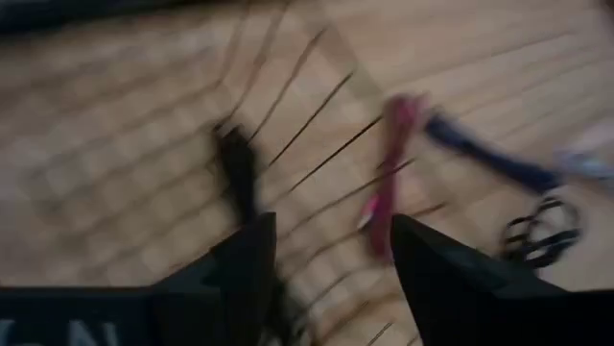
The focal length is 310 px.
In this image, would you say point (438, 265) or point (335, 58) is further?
point (335, 58)

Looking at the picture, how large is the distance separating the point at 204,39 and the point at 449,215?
29.1cm

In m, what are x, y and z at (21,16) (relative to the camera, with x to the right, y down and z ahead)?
(-0.221, -0.122, 0.238)

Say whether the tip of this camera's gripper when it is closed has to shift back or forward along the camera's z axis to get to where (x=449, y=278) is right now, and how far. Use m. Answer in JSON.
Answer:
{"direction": "back", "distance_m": 0.039}

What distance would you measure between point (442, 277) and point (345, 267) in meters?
0.202

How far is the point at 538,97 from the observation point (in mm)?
392

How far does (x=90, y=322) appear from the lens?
34mm

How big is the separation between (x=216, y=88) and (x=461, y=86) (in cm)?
27.5

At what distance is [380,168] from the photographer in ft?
0.989

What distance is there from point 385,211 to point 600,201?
297mm

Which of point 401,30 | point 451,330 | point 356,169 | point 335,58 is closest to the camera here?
point 451,330

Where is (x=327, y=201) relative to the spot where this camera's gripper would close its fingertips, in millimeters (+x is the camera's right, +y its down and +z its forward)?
(7, 4, 170)

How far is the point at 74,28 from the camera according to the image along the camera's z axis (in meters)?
0.257

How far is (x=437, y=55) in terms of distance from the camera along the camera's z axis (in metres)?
0.363

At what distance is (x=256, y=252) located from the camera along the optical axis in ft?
0.255

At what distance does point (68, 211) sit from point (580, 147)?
1.796 ft

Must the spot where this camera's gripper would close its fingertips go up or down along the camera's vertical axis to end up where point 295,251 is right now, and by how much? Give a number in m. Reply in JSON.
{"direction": "down", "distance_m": 0.044}

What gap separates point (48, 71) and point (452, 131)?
37.6cm

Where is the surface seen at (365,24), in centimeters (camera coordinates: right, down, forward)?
(6.2, -16.8, 34.5)

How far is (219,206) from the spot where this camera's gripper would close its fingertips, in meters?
0.166

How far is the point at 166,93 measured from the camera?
26.6 centimetres

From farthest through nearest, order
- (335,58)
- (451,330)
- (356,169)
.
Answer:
(335,58) > (356,169) > (451,330)

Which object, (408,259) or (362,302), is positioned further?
(362,302)

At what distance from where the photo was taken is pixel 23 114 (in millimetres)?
233

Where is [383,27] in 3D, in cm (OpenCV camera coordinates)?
(8.4, -16.8, 35.1)

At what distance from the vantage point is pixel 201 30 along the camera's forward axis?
0.951 feet

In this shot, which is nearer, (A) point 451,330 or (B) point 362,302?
(A) point 451,330
